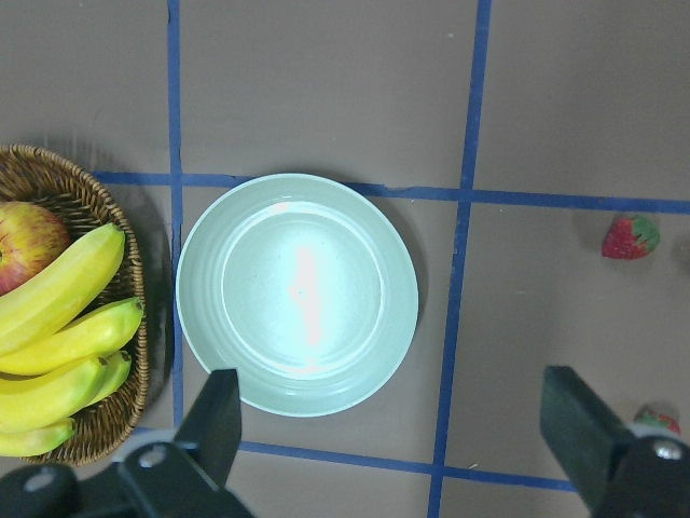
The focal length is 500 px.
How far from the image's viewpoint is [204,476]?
92 millimetres

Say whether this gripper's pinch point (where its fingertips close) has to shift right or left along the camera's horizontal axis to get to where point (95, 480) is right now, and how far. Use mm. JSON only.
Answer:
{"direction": "left", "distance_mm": 63}

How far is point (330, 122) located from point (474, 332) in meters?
0.204

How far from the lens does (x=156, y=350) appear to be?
45.1 centimetres

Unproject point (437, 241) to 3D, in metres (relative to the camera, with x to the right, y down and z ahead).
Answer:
(0.067, -0.013, 0.399)

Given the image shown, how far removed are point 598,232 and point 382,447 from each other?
25.1cm

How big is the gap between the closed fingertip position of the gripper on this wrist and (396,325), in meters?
0.242

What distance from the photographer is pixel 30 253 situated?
37.5cm

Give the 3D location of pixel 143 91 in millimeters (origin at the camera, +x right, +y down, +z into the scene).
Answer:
(-170, -135, 410)

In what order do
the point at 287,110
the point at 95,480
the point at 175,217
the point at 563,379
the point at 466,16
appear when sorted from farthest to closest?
the point at 175,217 → the point at 287,110 → the point at 466,16 → the point at 563,379 → the point at 95,480

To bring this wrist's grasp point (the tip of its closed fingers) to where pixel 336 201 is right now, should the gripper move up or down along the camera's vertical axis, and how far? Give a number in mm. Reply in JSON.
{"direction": "up", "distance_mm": 82}

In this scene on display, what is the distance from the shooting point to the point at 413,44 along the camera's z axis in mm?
375

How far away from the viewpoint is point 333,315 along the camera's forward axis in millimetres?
415

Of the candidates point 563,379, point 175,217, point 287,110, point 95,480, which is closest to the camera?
point 95,480

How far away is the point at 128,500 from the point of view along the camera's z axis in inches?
3.55

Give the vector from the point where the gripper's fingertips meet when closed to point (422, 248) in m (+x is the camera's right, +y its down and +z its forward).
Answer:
(0.044, -0.046, 0.243)

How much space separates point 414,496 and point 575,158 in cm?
31.4

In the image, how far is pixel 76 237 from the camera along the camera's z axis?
429 mm

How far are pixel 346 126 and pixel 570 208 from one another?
182 mm

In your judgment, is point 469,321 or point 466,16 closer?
point 466,16

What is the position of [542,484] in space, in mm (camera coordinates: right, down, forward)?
(161, 191, 426)

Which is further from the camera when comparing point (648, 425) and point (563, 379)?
point (648, 425)

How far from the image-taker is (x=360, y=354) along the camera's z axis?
0.413 metres

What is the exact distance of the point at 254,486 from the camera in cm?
46.5

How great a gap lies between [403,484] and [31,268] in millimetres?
350

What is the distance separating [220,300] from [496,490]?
11.27 inches
